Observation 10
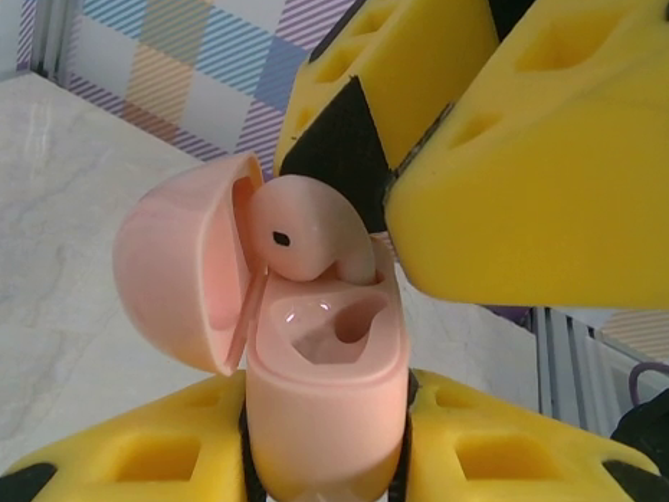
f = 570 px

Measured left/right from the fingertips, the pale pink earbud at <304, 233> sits 0.3 centimeters to the left.
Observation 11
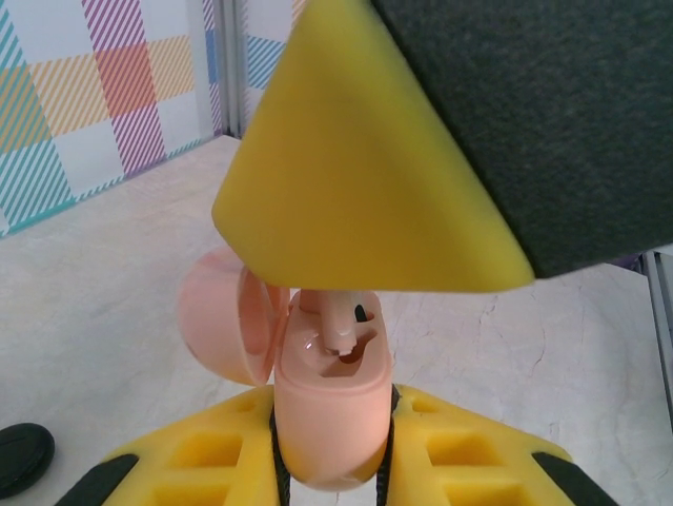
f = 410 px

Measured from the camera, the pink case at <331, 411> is 6.6 centimeters away.
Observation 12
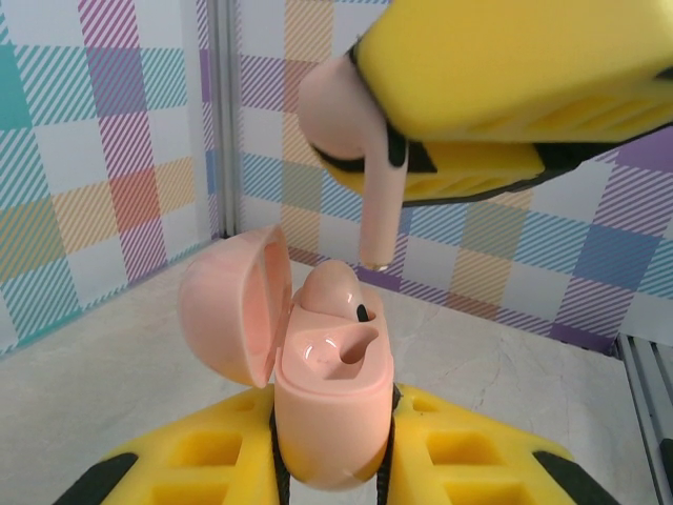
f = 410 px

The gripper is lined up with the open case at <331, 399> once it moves 0.1 centimeters to the left and 2.3 centimeters up.
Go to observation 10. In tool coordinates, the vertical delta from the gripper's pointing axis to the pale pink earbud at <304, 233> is 3.3 centimeters up.
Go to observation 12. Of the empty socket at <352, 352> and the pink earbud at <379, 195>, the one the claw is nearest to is the empty socket.
